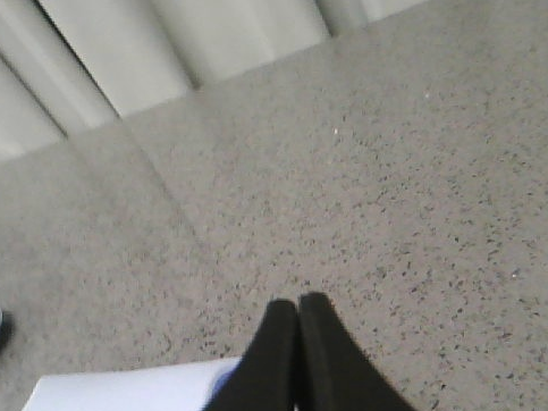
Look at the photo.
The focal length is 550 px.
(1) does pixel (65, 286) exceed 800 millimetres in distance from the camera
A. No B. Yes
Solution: A.
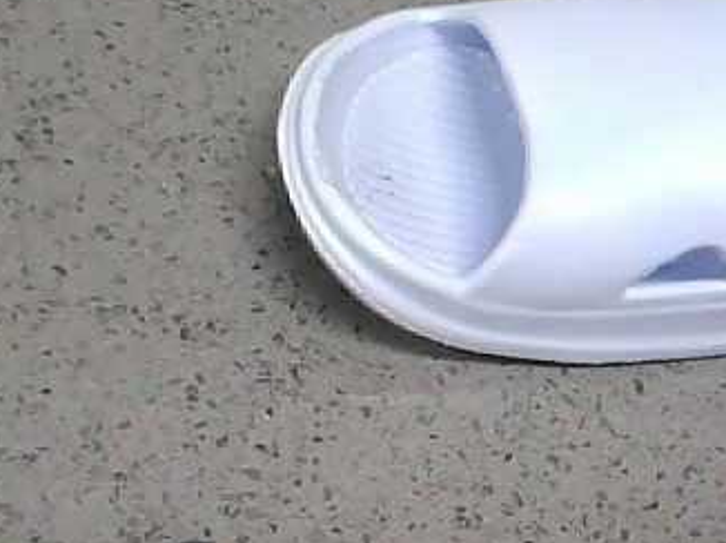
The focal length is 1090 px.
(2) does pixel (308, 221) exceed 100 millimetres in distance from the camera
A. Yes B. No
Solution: A.
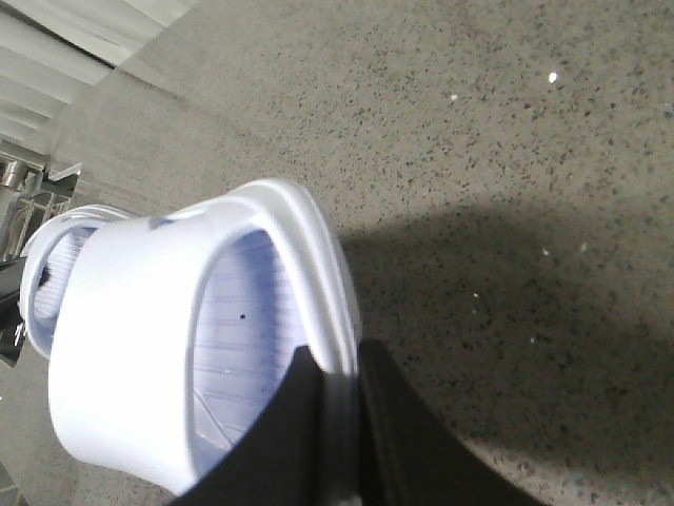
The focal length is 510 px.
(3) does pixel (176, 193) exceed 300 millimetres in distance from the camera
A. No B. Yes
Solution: B.
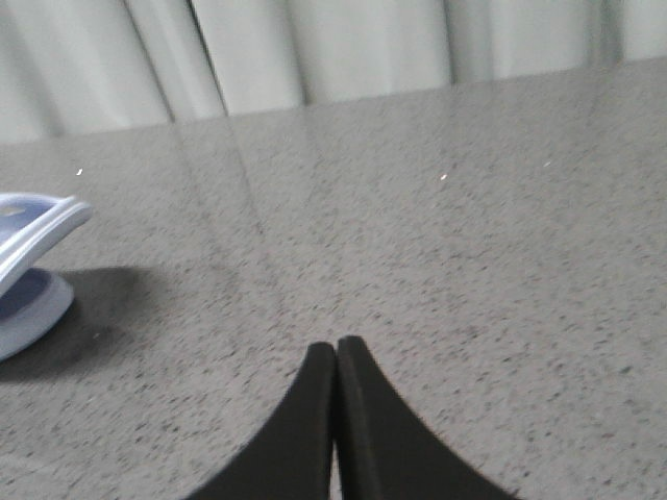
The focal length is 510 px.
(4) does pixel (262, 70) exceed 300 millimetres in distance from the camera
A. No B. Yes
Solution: B.
